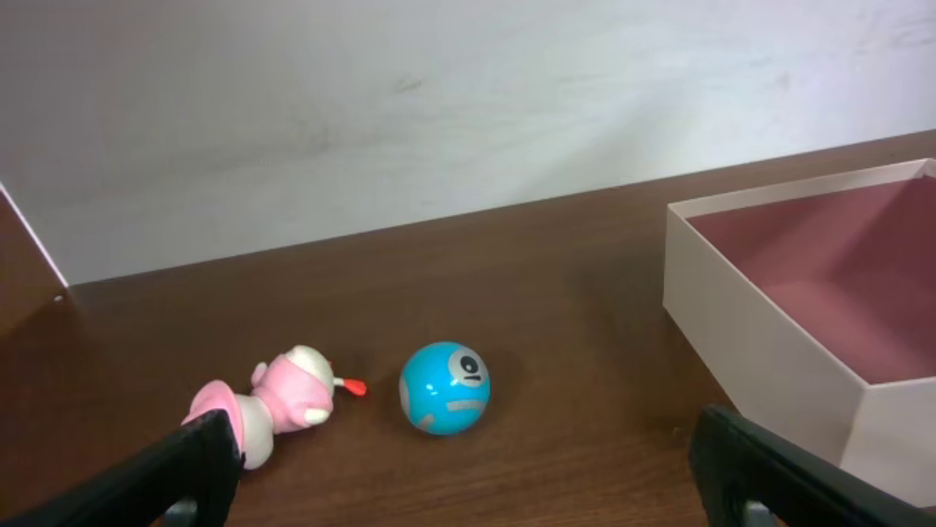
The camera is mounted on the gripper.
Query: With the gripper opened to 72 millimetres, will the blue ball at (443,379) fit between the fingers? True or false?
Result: True
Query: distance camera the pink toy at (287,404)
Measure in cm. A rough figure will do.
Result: 32 centimetres
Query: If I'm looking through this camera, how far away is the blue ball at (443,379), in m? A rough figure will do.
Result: 0.29 metres
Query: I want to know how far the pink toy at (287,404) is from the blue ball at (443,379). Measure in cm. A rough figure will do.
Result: 12 centimetres
